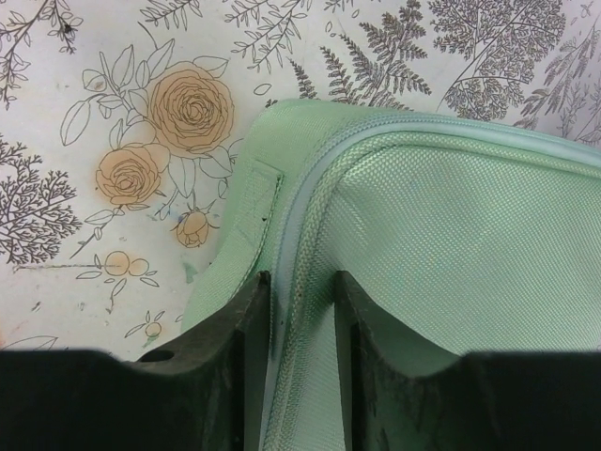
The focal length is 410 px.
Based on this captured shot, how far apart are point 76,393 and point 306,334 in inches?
4.45

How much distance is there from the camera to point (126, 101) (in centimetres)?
17.5

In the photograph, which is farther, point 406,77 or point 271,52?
point 406,77

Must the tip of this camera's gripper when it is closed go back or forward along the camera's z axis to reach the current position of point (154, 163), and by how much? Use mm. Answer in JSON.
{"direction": "forward", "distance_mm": 39}

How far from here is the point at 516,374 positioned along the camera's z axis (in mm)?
32

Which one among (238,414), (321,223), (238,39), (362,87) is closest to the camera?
(238,414)

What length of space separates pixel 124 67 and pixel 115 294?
0.105 m

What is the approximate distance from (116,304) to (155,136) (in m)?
0.085

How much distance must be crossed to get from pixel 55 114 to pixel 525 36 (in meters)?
0.273

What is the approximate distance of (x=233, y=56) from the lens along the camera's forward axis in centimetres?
18.8

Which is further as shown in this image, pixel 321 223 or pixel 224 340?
pixel 321 223

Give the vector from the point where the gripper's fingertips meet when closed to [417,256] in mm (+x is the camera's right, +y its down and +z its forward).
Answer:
(45, -8, 6)

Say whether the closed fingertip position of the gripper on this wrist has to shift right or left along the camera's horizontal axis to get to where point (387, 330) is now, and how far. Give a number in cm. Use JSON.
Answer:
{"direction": "right", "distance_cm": 1.9}

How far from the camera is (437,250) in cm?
15.8

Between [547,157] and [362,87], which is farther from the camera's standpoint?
[362,87]

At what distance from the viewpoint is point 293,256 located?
0.135 m

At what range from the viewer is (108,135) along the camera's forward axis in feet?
0.578

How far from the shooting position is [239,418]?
3.05 inches

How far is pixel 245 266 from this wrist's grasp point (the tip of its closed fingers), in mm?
22

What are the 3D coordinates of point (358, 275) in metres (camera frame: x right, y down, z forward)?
(0.021, 0.018, 0.150)

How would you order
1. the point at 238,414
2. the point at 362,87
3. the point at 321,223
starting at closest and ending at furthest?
1. the point at 238,414
2. the point at 321,223
3. the point at 362,87

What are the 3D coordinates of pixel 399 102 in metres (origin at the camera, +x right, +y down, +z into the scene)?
(0.057, -0.071, 0.234)

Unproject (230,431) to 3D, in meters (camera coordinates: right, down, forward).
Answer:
(-0.012, 0.036, 0.071)

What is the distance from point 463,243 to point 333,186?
0.062 m

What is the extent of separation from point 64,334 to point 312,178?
0.147m

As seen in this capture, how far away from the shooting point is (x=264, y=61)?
195mm

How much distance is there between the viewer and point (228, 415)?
0.069 meters
